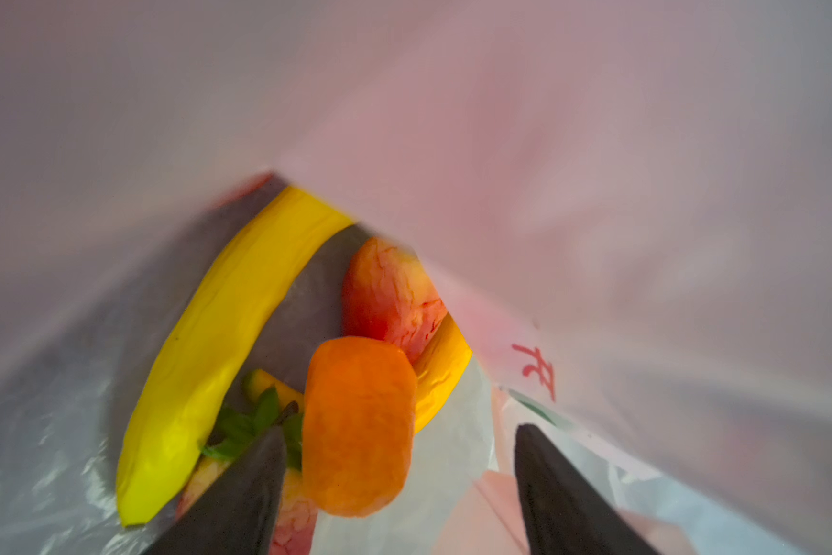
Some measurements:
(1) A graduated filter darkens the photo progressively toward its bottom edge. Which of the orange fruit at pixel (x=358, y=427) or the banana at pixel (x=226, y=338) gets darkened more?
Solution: The orange fruit
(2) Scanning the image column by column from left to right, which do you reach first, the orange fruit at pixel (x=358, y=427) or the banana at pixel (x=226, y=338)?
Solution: The banana
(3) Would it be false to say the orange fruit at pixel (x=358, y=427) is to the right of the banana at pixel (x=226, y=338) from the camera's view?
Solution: No
